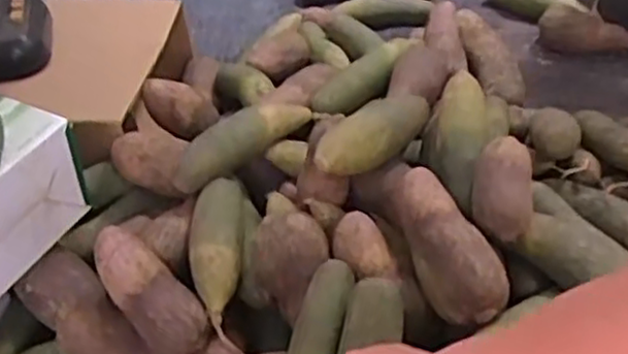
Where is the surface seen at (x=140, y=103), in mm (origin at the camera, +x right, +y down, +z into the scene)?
(-252, -107, 1104)

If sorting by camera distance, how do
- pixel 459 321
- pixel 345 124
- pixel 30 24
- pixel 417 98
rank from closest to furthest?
pixel 459 321 < pixel 345 124 < pixel 417 98 < pixel 30 24

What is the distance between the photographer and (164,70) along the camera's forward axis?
1.282m

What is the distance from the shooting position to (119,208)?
3.243 ft

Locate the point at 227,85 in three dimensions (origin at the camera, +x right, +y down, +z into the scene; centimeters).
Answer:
(-13.7, -14.5, 119.7)

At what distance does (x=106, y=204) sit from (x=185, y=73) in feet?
1.222

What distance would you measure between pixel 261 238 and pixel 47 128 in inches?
10.40

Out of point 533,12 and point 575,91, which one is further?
point 533,12

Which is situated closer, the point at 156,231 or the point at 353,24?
the point at 156,231

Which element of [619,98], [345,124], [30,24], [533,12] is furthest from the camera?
[533,12]

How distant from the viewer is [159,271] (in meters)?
0.793

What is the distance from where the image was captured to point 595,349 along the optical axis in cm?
37.6

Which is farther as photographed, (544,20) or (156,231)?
(544,20)

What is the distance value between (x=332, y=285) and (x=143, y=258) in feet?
0.680

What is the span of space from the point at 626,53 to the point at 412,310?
2.521 ft

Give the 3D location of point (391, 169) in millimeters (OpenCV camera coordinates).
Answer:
(88, -8, 859)

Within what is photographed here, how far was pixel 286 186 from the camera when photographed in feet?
3.099

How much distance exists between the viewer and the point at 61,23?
3.983 ft

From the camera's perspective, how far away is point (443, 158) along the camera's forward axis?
0.834 metres

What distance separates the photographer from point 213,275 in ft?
2.648

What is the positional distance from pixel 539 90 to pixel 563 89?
1.52 inches

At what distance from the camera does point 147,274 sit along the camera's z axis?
78.4 cm

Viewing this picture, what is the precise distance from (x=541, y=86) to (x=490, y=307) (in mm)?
667
